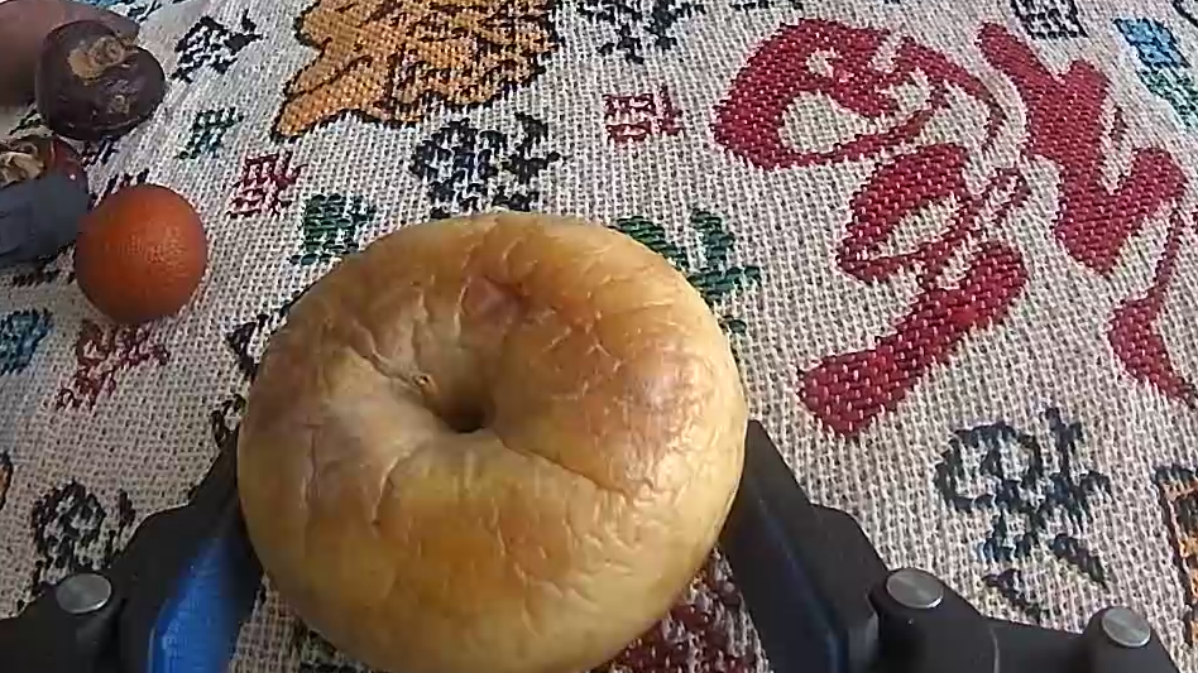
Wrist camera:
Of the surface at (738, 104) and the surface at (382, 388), the surface at (738, 104) is lower.
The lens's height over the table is 12.2 cm.
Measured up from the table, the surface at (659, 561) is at 3.4 cm.
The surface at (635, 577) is 3.5 cm above the table.
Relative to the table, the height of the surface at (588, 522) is 4.0 cm.
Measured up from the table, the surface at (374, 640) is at 3.4 cm.
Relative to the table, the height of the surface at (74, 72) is 2.5 cm.
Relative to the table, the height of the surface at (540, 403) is 4.3 cm.
